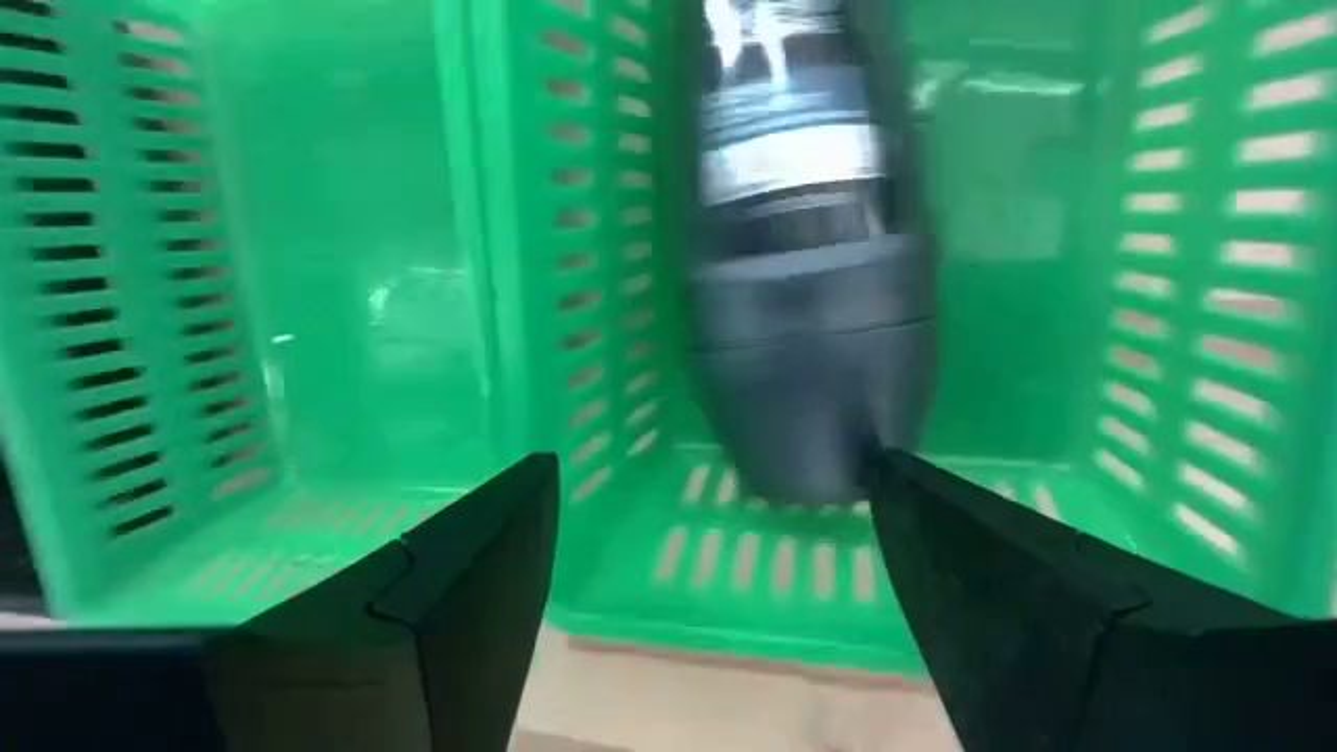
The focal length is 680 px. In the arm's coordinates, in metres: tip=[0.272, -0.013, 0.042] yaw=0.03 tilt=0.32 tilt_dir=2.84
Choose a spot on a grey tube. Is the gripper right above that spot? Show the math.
Grey tube: pixel (805, 251)
Spot straight below the gripper: (746, 461)
Error right in the picture ≈ 0.008 m
Error up in the picture ≈ 0.037 m
Picture right, in the arm's axes = (cos(yaw), sin(yaw)) = (cos(0.03), sin(0.03)) = (1.000, 0.030)
Picture up, in the arm's axes = (-sin(yaw), cos(yaw)) = (-0.030, 1.000)
Move = error right × picture right + error up × picture up = 0.008 × (1.000, 0.030) + 0.037 × (-0.030, 1.000) = (0.007, 0.037) m
Goal = tip + move = (0.272, -0.013) + (0.007, 0.037) = (0.279, 0.024) m
Length of the move = √(0.007² + 0.037²) = 0.038 m
Lined up (within 0.02 m)? 0.038 ≥ 0.02, so no
